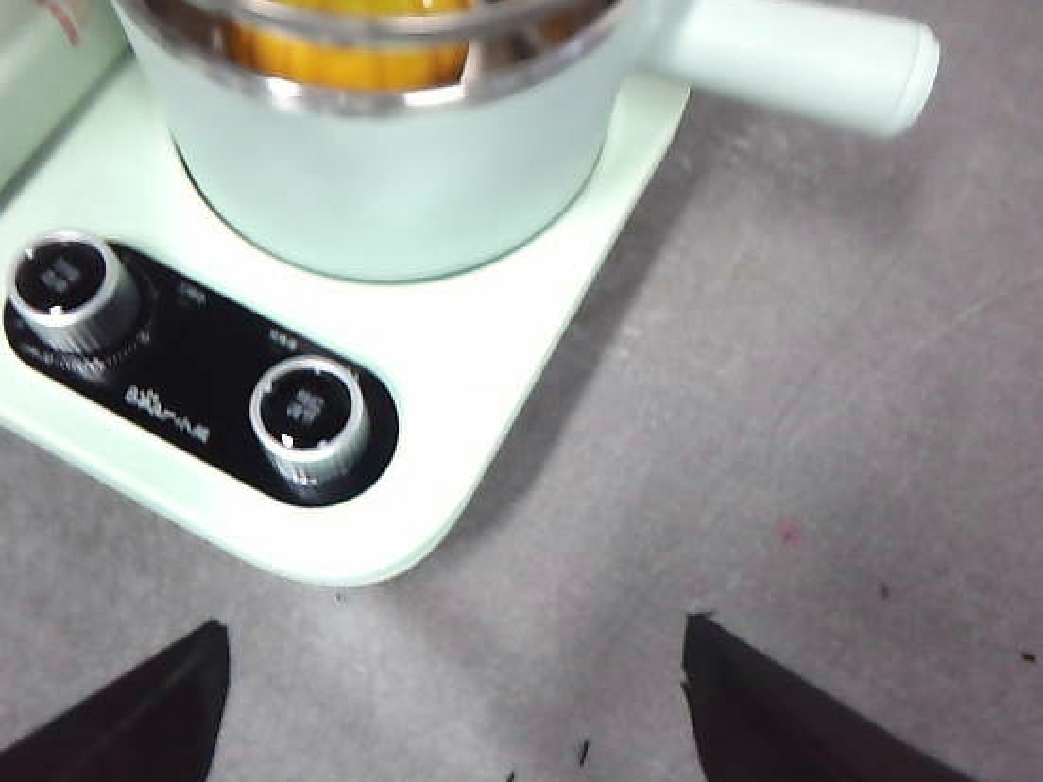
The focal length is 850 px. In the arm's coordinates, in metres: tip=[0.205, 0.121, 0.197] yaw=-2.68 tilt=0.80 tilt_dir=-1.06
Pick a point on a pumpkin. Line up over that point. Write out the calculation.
Pumpkin: pixel (358, 67)
Where the gripper would land: (472, 750)
Gap right in the image: about -0.025 m
Gap up in the image: about 0.140 m
Image right, in the arm's axes = (cos(yaw), sin(yaw)) = (cos(-2.68), sin(-2.68)) = (-0.895, -0.445)
Image up, in the arm's axes = (-sin(yaw), cos(yaw)) = (0.445, -0.895)
Move = gap right * image right + gap up * image up = -0.025 * (-0.895, -0.445) + 0.140 * (0.445, -0.895) = (0.085, -0.114) m
Target = tip + move = (0.205, 0.121) + (0.085, -0.114) = (0.290, 0.007) m
Distance to move = sqrt(0.085^2 + (-0.114)^2) = 0.142 m
Lined up already (within 0.02 m)? 0.142 >= 0.02, so no
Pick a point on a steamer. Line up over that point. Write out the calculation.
Steamer: pixel (401, 172)
Where the gripper would land: (472, 750)
Gap right in the image: about -0.018 m
Gap up in the image: about 0.135 m
Image right, in the arm's axes = (cos(yaw), sin(yaw)) = (cos(-2.68), sin(-2.68)) = (-0.895, -0.445)
Image up, in the arm's axes = (-sin(yaw), cos(yaw)) = (0.445, -0.895)
Move = gap right * image right + gap up * image up = -0.018 * (-0.895, -0.445) + 0.135 * (0.445, -0.895) = (0.076, -0.113) m
Target = tip + move = (0.205, 0.121) + (0.076, -0.113) = (0.281, 0.008) m
Distance to move = sqrt(0.076^2 + (-0.113)^2) = 0.136 m
Lined up already (within 0.02 m)? 0.136 >= 0.02, so no
